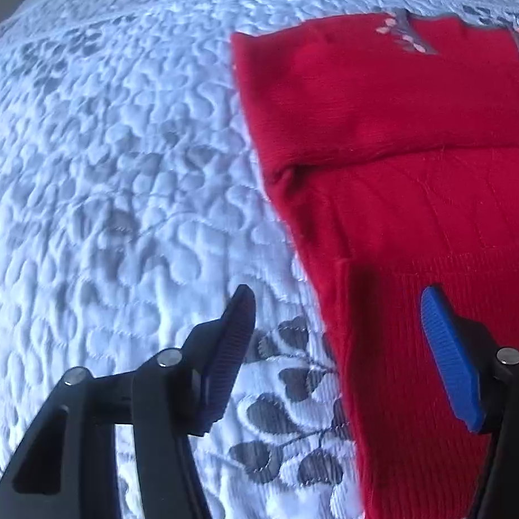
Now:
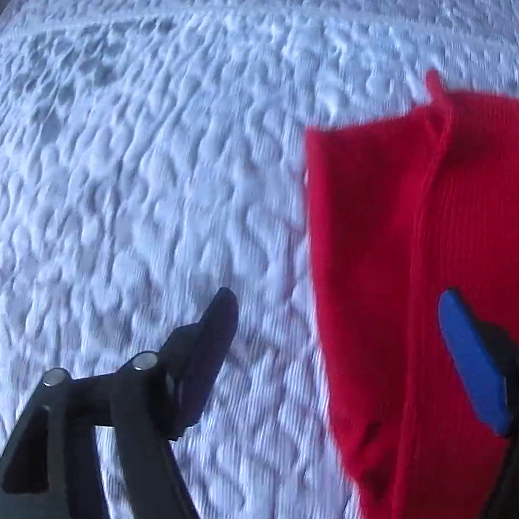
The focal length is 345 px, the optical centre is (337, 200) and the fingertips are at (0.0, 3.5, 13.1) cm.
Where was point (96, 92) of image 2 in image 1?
[84, 59]
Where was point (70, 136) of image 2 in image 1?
[68, 84]
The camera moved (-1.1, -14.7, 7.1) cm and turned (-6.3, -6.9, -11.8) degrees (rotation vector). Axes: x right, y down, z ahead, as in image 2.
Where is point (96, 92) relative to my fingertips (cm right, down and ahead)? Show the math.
In image 1: (84, 59)
Lens distortion: too large to triangulate
Depth ≈ 20.9 cm
Right of the camera ≈ -18.7 cm
Down from the camera ≈ -8.4 cm
From the fingertips = (right, down, depth) − fingertips = (-18.7, -8.4, 20.9) − (0.0, 3.5, 13.1) = (-18.7, -11.9, 7.8) cm
Is that point where the fingertips would close? no
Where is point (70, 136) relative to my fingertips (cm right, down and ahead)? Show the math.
In image 1: (68, 84)
Lens distortion: too large to triangulate
Depth ≈ 19.2 cm
Right of the camera ≈ -19.5 cm
Down from the camera ≈ -4.7 cm
From the fingertips = (right, down, depth) − fingertips = (-19.5, -4.7, 19.2) − (0.0, 3.5, 13.1) = (-19.5, -8.2, 6.1) cm
Is that point where the fingertips would close? no
